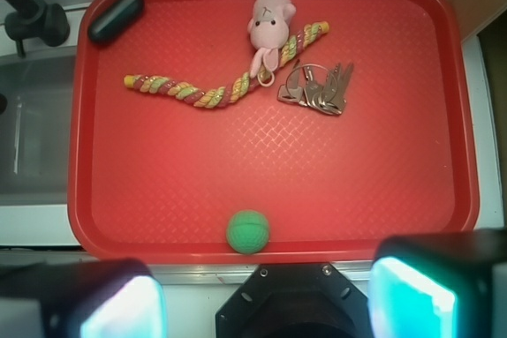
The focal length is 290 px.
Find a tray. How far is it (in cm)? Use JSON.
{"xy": [388, 180], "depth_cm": 29.2}
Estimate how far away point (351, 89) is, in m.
0.301
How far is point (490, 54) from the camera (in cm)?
29.9
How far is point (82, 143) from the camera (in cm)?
28.8
